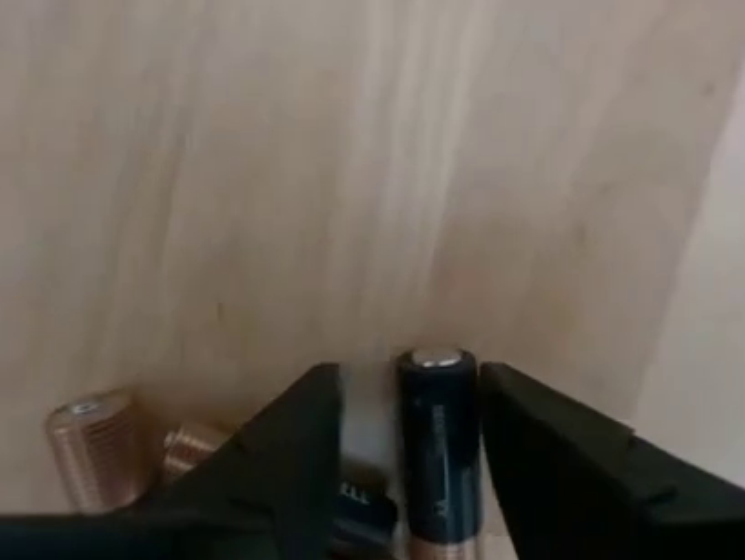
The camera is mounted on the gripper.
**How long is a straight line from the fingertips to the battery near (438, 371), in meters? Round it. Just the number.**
0.02

